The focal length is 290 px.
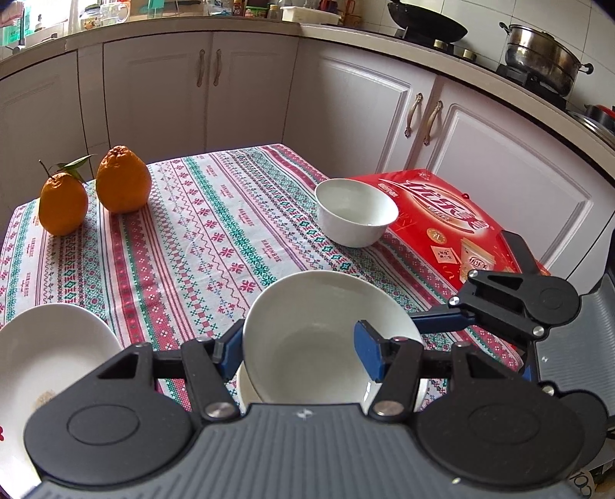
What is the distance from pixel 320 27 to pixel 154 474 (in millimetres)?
1130

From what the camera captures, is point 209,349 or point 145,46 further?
point 145,46

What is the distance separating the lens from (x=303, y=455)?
46 mm

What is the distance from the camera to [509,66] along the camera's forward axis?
22.87 inches

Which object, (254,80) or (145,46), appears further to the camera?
(254,80)

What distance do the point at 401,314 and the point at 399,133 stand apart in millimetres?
770

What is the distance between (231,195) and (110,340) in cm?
28.5

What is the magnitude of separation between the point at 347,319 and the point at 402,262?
218 millimetres

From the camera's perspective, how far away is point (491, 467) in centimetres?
3.5

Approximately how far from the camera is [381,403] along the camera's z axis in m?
0.06

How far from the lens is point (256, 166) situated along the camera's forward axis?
1.605ft

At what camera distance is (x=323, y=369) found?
0.16 m

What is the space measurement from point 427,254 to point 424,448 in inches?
15.98

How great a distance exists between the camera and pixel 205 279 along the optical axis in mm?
291

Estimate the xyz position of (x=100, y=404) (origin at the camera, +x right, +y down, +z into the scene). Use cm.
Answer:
(-5.2, 3.7, 5.2)

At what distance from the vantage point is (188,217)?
0.36 metres

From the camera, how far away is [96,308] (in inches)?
9.18

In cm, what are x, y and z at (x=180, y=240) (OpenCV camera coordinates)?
(-15.0, -2.1, 32.5)

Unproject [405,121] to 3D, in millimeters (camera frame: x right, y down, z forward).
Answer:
(298, -403, 743)

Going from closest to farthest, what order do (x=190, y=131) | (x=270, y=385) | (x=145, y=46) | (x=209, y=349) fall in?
(x=209, y=349), (x=270, y=385), (x=145, y=46), (x=190, y=131)

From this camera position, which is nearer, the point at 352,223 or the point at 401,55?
the point at 352,223

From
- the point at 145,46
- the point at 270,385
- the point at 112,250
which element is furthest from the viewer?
the point at 145,46

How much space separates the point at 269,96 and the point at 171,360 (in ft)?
3.92
